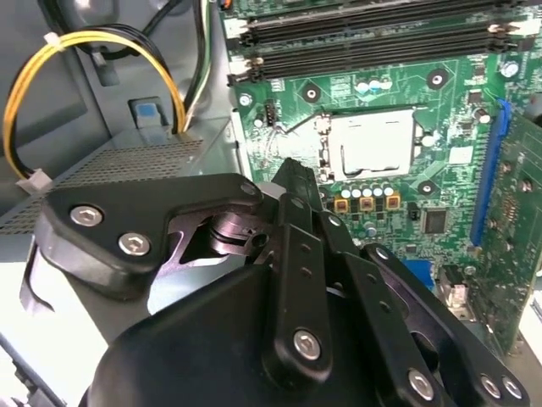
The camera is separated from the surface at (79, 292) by 67 millimetres.
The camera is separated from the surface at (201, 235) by 113 millimetres.
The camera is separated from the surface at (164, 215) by 85 millimetres.
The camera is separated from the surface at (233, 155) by 244 millimetres.
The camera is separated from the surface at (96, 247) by 68 millimetres.
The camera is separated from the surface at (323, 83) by 213 millimetres.
